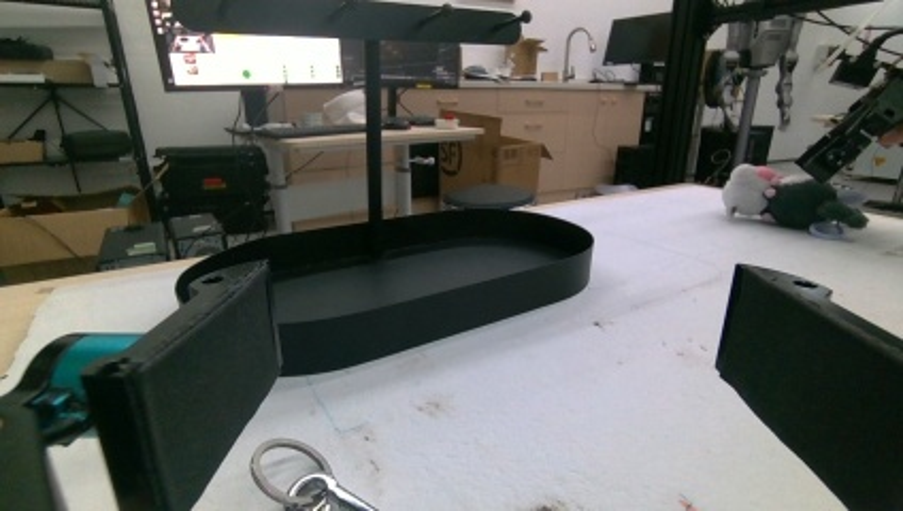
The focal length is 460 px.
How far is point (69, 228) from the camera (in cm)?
194.5
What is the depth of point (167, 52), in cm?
137.5
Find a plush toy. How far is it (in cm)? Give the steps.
Location: (797, 203)
Edges: (790, 227), (801, 177)
Span in pixels = sqrt((801 - 790)^2 + (227 - 177)^2) = 51 px
Real span: about 5.3 cm
Depth = focal length * real span / span in pixels = 460 * 5.3 / 51 = 47.8 cm
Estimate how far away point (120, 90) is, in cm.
227.5
